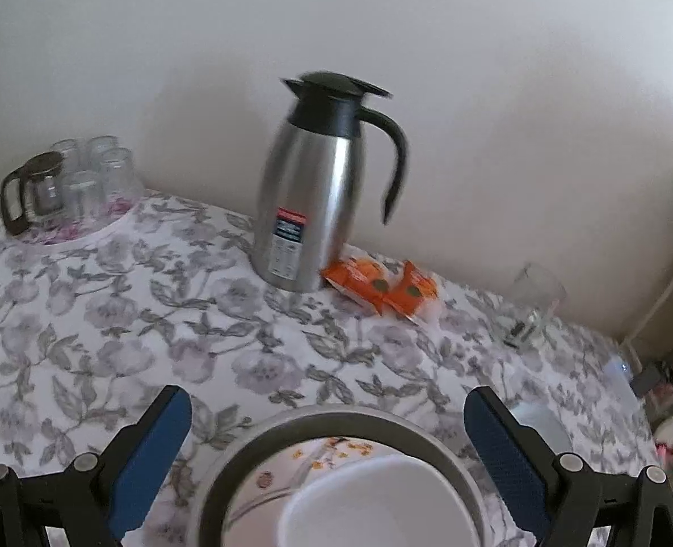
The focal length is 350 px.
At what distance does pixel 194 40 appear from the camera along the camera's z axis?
436 mm

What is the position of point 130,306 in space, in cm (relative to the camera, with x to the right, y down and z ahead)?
(-25.2, 3.8, 37.2)

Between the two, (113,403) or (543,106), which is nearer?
(113,403)

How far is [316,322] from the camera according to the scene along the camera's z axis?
1.411ft

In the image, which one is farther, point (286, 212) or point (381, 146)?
point (381, 146)

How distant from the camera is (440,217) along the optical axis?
561mm

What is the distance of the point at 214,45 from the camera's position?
1.448ft

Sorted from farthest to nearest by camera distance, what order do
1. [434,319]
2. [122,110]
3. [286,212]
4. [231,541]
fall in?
[122,110], [434,319], [286,212], [231,541]

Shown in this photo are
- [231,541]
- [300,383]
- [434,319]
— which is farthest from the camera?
[434,319]

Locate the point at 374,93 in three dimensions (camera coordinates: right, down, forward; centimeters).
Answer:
(4.2, -19.8, 34.5)

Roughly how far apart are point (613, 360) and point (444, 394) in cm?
39.6

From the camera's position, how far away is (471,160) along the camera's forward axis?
1.635 feet

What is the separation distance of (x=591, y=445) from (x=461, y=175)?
1.518 ft

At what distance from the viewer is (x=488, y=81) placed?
0.424m

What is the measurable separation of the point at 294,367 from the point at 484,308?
0.340 m

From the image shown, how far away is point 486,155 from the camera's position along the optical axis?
19.25 inches

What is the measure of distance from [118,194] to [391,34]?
1.609 feet

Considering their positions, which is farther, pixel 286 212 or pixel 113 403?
pixel 286 212

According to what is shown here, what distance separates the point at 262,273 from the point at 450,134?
1.141ft

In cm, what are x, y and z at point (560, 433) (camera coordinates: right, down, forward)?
(26.6, 18.2, 31.5)

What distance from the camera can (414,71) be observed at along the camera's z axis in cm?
43.6

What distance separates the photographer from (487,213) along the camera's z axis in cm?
54.1

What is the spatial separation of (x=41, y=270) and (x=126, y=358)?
227mm
